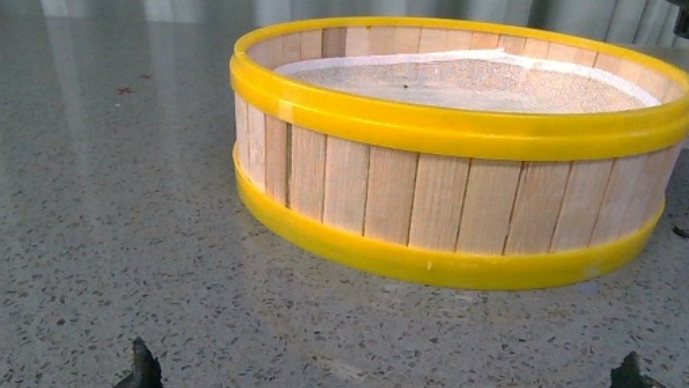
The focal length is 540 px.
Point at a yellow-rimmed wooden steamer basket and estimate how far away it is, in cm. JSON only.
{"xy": [416, 192], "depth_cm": 19.5}
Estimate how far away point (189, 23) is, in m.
0.730
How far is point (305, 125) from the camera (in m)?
0.201
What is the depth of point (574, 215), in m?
0.200
